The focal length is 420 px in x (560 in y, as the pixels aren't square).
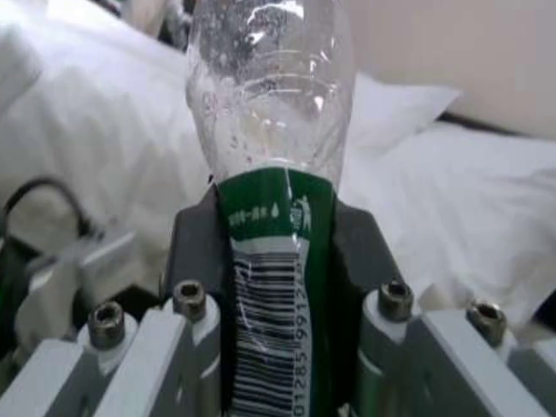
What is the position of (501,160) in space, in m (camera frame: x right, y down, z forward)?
(0.536, -0.088, 1.076)

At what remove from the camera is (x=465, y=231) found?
0.993 m

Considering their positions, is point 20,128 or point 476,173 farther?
point 476,173

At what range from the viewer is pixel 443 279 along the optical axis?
2.379ft

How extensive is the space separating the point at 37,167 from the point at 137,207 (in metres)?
0.149

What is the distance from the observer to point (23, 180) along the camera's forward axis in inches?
22.04

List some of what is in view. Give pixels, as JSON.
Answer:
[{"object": "bottle", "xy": [271, 156]}]

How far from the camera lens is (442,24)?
1.860 metres

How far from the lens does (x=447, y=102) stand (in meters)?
1.565

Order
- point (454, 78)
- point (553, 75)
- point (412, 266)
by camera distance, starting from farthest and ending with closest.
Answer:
1. point (454, 78)
2. point (553, 75)
3. point (412, 266)

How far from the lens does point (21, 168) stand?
0.557 m

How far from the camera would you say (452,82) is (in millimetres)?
1731

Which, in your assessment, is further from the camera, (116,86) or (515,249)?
(515,249)

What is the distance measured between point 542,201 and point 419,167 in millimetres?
306

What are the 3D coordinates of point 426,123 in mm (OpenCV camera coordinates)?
(521, -227, 1551)

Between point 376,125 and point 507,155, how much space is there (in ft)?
1.920

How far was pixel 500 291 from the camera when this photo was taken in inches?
35.61

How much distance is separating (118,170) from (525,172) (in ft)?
2.963
